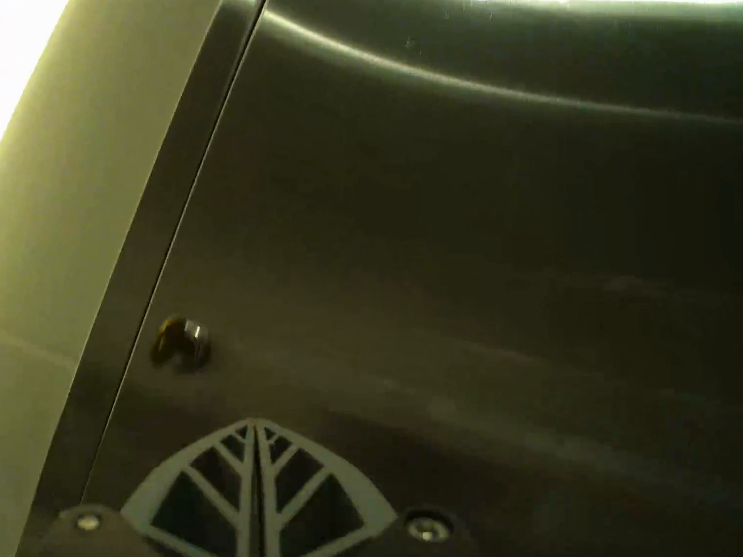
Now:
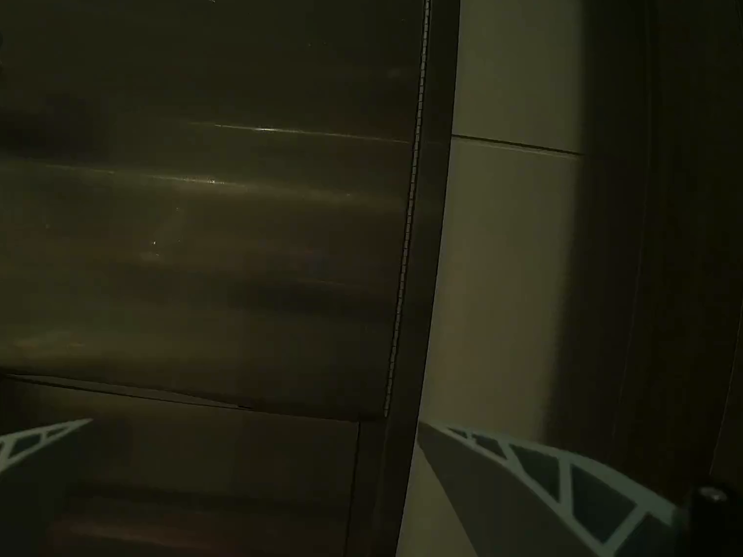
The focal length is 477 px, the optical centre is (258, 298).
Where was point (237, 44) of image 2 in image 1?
[715, 436]
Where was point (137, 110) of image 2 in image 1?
[485, 532]
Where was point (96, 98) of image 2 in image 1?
[400, 480]
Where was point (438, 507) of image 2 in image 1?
out of view
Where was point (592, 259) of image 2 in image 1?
out of view
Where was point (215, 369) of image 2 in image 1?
out of view
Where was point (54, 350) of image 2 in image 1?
out of view
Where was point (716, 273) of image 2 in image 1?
out of view
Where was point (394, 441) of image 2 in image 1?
out of view
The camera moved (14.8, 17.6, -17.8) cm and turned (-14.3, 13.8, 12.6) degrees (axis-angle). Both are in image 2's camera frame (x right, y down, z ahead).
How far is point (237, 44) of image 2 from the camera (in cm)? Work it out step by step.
Match in image 1: (715, 436)
Lens distortion: too large to triangulate
Depth ~ 36.5 cm
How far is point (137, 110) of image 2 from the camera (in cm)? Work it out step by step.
Match in image 1: (485, 532)
Lens distortion: too large to triangulate
Depth ~ 37.4 cm
